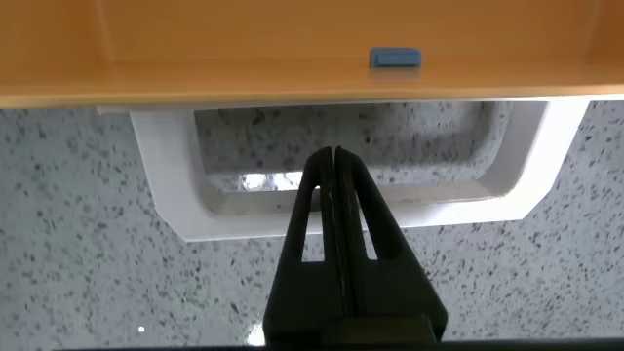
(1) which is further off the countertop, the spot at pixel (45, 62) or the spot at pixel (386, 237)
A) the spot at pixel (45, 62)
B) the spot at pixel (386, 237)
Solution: B
